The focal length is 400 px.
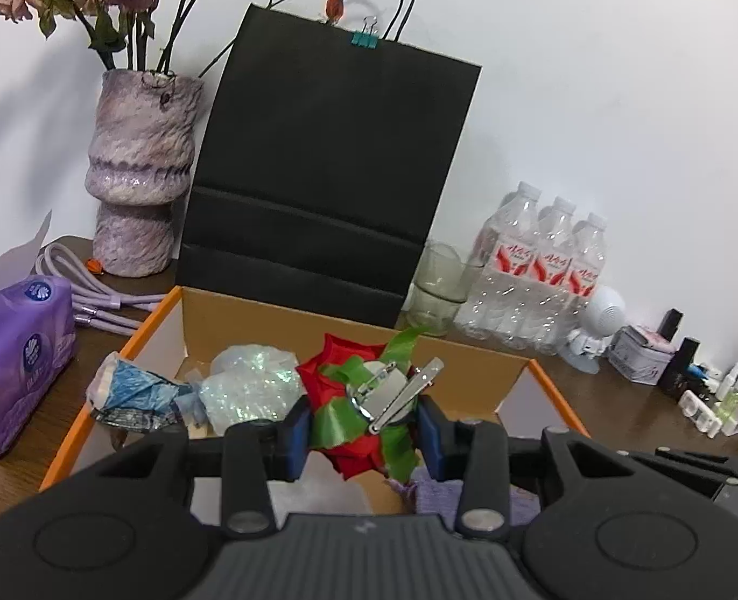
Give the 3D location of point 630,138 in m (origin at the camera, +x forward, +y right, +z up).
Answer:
(0.492, 0.407, 0.253)

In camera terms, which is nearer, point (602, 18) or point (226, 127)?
point (226, 127)

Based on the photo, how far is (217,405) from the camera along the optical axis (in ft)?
0.54

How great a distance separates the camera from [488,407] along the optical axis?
1.274 ft

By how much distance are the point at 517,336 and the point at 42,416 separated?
587 mm

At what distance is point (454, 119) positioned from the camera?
37.2 centimetres

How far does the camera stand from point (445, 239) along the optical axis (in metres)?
0.55

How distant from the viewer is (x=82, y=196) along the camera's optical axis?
471mm

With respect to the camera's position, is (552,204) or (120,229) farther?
(552,204)

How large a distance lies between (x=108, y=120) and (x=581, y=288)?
2.117 feet

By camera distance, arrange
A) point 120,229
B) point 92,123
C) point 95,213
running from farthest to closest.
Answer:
point 95,213, point 92,123, point 120,229

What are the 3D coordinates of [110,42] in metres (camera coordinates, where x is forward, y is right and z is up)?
(0.294, -0.274, 0.275)

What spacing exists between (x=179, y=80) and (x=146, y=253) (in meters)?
0.20

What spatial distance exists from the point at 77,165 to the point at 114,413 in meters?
0.49

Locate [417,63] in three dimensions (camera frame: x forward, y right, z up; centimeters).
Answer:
(35.7, 4.9, 24.0)

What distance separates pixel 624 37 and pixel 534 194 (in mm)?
319

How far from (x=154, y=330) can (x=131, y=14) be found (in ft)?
1.02

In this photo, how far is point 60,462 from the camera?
0.13 metres

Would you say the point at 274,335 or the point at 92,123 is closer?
the point at 274,335

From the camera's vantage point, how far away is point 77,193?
1.538 feet

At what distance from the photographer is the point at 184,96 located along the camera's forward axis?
0.36 metres

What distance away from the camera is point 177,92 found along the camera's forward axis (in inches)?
13.75

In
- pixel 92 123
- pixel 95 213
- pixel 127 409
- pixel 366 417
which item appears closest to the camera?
pixel 366 417
